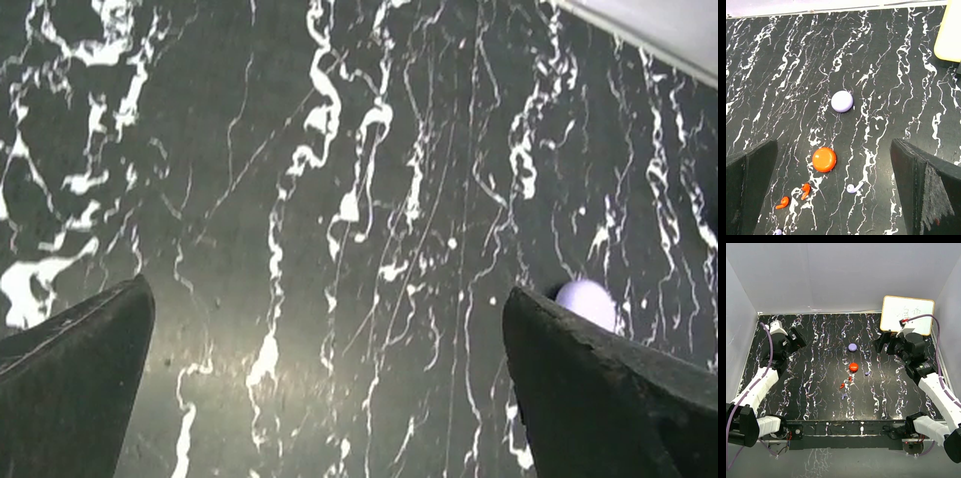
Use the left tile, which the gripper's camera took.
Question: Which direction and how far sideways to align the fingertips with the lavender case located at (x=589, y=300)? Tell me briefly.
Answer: Something like 184 mm right.

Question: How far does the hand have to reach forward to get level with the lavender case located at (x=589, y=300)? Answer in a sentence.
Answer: That'd be 145 mm.

